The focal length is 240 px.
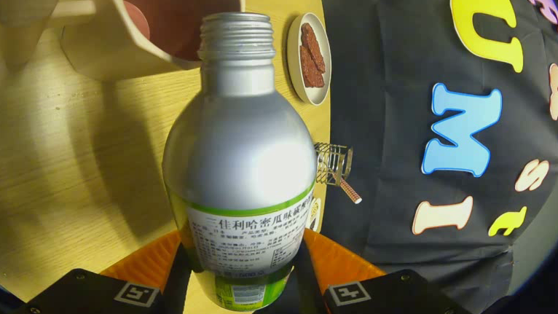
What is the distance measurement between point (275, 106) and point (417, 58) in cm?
73.4

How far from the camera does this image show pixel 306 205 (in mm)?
100

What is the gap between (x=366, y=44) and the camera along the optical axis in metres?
0.630

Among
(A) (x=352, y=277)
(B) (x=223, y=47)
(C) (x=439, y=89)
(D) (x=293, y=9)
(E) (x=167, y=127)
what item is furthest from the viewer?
(C) (x=439, y=89)

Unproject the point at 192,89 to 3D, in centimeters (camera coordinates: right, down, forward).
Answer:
(-9.4, -8.5, 24.1)

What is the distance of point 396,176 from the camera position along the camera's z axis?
74.4 centimetres

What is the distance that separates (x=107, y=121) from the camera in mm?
166

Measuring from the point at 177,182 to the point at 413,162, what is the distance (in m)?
0.795

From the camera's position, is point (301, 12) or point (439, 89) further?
point (439, 89)

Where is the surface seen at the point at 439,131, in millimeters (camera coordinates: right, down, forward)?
(526, -77, 642)

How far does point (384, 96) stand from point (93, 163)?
745 millimetres

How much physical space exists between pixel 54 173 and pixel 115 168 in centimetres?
6.1

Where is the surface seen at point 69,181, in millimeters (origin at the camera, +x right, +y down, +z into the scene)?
(-172, 30, 142)

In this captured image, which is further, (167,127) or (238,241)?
(167,127)

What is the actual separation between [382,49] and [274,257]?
743 millimetres

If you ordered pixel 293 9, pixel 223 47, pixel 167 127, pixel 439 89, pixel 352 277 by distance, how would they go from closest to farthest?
pixel 223 47, pixel 352 277, pixel 167 127, pixel 293 9, pixel 439 89

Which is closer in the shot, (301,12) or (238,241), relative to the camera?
(238,241)

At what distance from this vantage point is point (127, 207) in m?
0.197

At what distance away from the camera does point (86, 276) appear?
6.3 centimetres

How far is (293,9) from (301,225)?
476mm

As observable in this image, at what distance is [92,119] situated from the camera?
15.3 centimetres

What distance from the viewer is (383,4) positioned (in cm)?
54.5

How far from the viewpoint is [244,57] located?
0.241 feet
